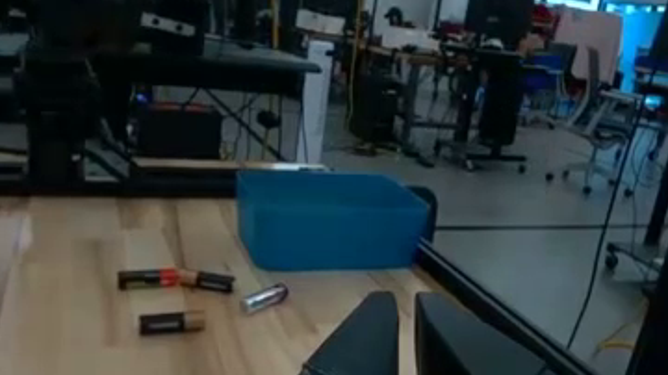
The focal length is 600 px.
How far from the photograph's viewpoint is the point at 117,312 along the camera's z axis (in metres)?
0.466

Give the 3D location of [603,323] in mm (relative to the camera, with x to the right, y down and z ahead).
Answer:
(1130, 571, 2462)

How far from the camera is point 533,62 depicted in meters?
4.868

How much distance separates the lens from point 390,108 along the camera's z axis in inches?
206.18

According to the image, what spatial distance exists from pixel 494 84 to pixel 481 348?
5.127 meters

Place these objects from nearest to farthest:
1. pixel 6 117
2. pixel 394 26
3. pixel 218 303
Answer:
pixel 218 303 → pixel 6 117 → pixel 394 26

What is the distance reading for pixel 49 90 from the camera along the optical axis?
2.148 ft

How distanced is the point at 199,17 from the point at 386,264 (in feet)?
0.978

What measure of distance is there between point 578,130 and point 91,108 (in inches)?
197.40

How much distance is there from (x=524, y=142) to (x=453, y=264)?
5.124 meters

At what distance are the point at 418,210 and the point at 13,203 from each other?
444 millimetres

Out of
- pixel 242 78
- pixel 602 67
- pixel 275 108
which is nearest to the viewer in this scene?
pixel 242 78

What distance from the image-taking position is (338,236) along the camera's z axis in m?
0.588

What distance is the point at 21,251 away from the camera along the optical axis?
1.804 ft

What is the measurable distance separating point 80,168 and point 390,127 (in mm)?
4625

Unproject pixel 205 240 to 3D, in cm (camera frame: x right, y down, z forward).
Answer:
(-13.5, 5.6, 63.1)

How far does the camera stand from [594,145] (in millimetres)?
5148

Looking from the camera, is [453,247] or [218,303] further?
[453,247]

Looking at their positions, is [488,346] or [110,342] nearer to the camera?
[488,346]

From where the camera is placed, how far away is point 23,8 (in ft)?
1.527

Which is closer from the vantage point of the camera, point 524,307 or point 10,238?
point 10,238

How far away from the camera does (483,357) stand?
0.077 metres

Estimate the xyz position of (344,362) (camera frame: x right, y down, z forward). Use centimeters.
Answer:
(0.1, 2.2, 7.4)
